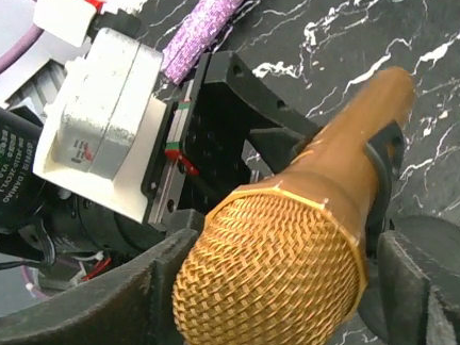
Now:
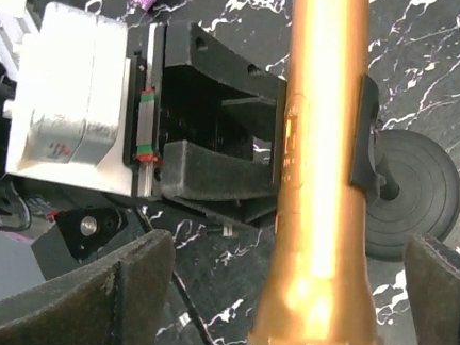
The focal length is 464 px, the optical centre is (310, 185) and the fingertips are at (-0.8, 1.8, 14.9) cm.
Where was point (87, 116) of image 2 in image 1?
[111, 119]
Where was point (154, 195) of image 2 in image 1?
[163, 224]
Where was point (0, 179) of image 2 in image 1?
[33, 215]
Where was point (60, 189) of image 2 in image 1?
[82, 223]
